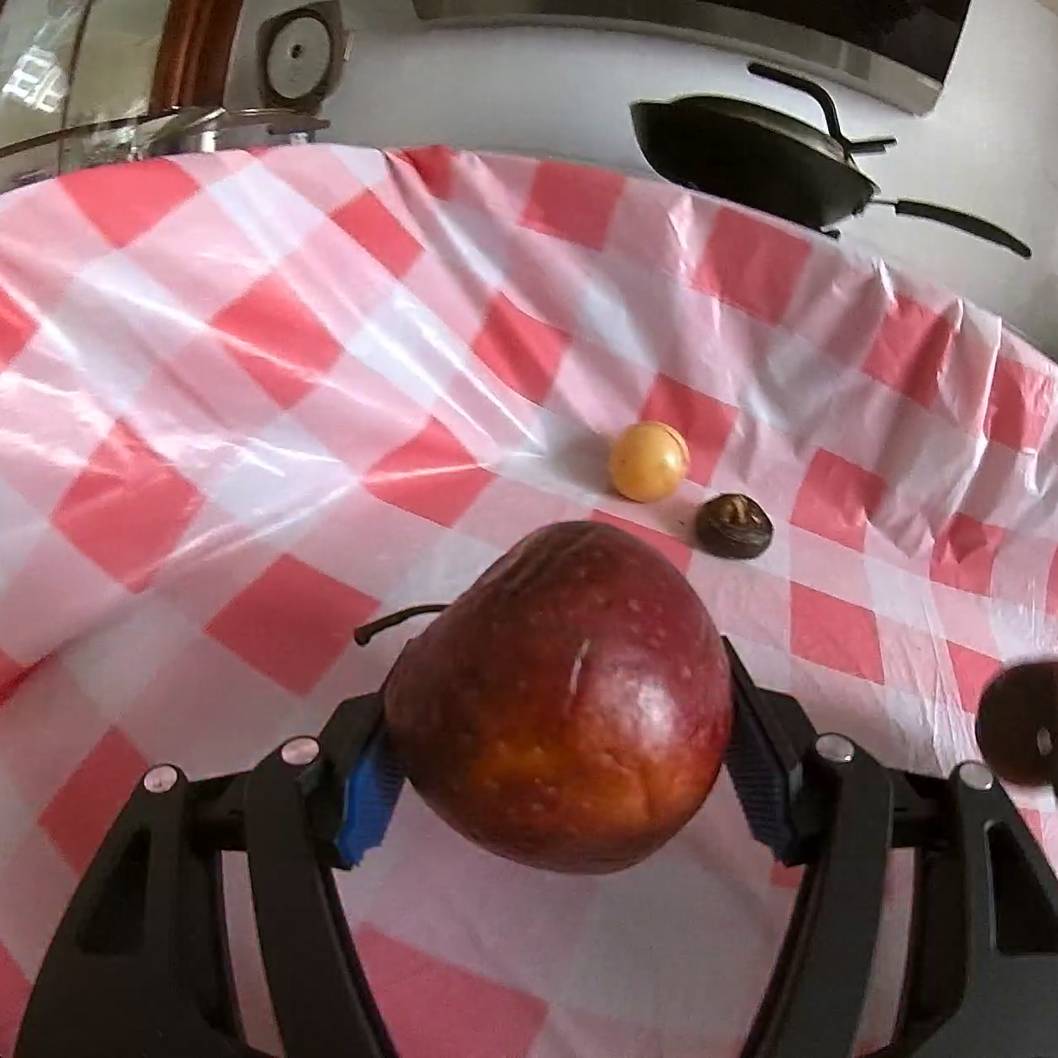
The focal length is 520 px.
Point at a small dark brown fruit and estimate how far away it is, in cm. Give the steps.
Pixel: (733, 528)
Edge pixels: (729, 558), (738, 494)
Apparent span = √((738 - 729)² + (558 - 494)²) = 65 px
Physical span ≈ 3.5 cm
Depth = focal length · physical span / apparent span = 520 · 3.5 / 65 = 28.0 cm
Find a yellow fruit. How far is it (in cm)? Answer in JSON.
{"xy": [648, 461], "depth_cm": 27.1}
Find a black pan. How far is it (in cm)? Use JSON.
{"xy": [758, 161], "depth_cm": 40.5}
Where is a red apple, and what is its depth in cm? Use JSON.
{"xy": [563, 698], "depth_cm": 6.4}
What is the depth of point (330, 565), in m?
0.203
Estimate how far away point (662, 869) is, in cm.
13.0
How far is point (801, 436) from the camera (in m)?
0.298
